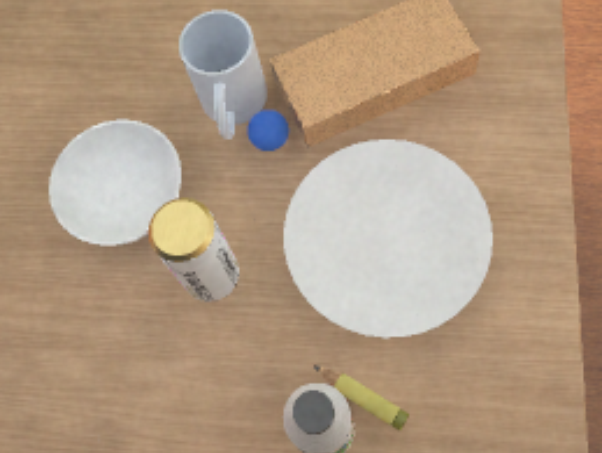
- How distant is the mug near column 217, row 52 from the box near column 375, row 66 (cm)?
- 15.7 centimeters
- Which is further off, the bowl near column 115, row 182 or the spot at column 187, row 221?
- the bowl near column 115, row 182
- What distance separates the box near column 375, row 66 from the camera (cm)?
- 80.9 centimeters
- Estimate how far the marker near column 366, row 398 lies from the spot at column 440, row 17 in the physical scene. [cm]
- 36.2 centimeters
- What's the camera's distance to the spot at column 359, row 207 (cm)?
- 80.8 centimeters
- Depth of the marker near column 366, row 398 from the viewer (cm)?
- 74.0 centimeters
- From this vantage point, how far off is the mug near column 217, row 52 (cm)?
- 84.0 centimeters
- Has the spot at column 459, row 233 got more than 200 centimeters of space between it and the camera?
- no
